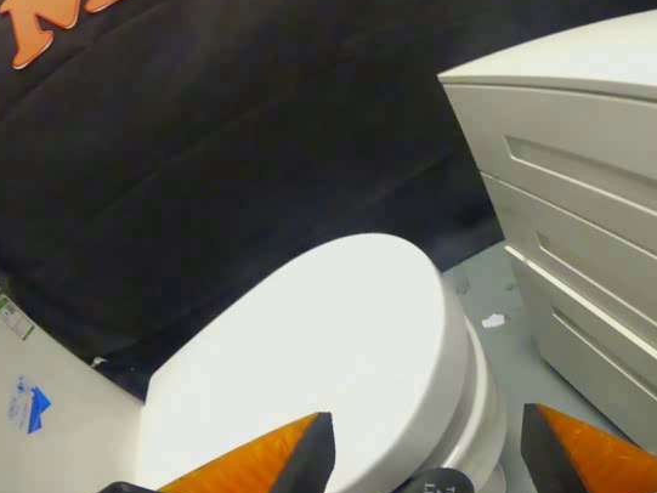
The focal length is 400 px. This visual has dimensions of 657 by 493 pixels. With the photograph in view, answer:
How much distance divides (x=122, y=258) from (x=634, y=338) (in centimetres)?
113.0

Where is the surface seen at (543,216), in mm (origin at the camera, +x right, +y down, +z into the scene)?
(212, -37, 355)

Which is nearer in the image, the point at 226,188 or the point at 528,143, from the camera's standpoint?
the point at 528,143

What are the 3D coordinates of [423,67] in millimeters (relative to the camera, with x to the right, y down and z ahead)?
(212, -525, 896)

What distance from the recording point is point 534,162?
0.311m

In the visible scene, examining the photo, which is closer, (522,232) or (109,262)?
(522,232)

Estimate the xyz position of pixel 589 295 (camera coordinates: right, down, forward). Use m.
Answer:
(0.269, 0.058, 0.347)

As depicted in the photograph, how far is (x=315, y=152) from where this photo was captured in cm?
96.6

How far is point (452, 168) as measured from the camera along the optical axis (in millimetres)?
1039

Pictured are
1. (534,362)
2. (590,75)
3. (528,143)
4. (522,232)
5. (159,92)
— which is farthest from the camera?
(159,92)

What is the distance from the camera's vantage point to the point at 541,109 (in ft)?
0.837

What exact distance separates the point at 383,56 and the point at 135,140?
64.1cm

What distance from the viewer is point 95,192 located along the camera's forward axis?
2.944ft

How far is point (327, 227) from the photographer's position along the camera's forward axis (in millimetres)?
1069

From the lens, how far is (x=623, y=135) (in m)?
0.185

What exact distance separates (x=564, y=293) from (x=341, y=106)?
0.737 m

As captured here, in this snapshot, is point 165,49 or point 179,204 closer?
point 165,49

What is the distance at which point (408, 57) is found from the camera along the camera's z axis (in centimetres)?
88.1

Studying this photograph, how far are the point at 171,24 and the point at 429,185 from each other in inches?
33.20

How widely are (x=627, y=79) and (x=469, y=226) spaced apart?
100.6 cm

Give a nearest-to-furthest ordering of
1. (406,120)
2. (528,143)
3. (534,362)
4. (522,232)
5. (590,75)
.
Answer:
(590,75) → (528,143) → (522,232) → (534,362) → (406,120)

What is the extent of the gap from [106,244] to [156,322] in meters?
0.323

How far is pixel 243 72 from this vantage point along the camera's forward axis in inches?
33.06
